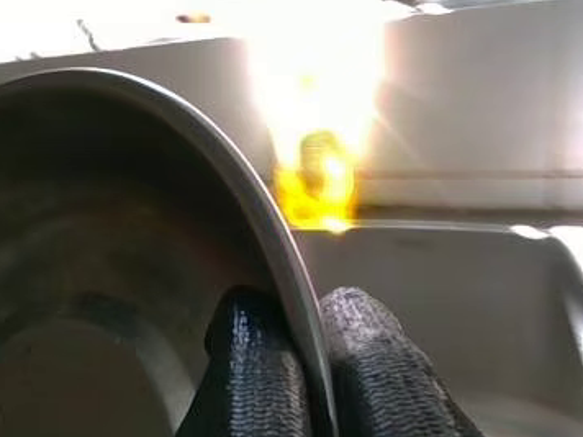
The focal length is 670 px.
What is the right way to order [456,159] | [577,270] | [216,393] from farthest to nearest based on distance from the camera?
1. [456,159]
2. [577,270]
3. [216,393]

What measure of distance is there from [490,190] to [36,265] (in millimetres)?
540

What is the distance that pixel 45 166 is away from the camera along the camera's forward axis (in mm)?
153

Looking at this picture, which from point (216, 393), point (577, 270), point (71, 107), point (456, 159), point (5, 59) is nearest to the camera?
point (216, 393)

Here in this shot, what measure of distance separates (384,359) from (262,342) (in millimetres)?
14

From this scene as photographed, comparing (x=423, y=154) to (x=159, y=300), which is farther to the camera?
(x=423, y=154)

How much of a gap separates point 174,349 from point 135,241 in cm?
2.8

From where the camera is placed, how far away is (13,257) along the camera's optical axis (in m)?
0.168

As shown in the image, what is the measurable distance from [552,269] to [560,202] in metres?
0.082

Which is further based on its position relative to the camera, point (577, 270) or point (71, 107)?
point (577, 270)

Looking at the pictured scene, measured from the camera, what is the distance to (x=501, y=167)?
2.077 ft

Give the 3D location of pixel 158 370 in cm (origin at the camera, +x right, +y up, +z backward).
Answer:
(-2.8, -3.2, -13.6)

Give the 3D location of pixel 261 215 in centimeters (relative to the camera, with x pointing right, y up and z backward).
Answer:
(-0.4, 0.0, -8.8)

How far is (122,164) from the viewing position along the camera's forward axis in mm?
143

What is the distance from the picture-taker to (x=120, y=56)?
2.641 feet

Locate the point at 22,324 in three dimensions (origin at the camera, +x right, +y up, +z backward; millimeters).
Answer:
(-69, -27, -164)

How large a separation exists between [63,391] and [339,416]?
0.097m

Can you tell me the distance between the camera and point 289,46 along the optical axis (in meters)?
0.692

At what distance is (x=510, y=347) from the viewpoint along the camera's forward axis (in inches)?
23.59

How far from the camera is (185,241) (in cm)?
13.8

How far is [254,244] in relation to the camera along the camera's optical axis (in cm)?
9.1

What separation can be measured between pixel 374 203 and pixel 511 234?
0.153 m

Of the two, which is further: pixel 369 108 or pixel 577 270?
pixel 369 108
